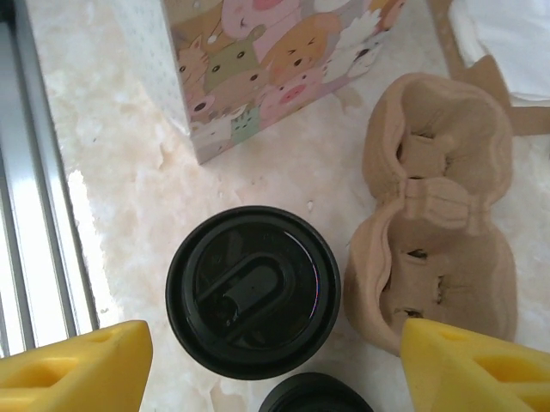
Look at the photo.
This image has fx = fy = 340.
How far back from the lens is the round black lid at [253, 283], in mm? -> 172 mm
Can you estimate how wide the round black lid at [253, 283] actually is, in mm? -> 88 mm
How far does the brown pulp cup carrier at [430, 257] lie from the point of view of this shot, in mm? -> 264 mm
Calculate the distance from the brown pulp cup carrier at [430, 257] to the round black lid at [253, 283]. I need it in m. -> 0.162 m
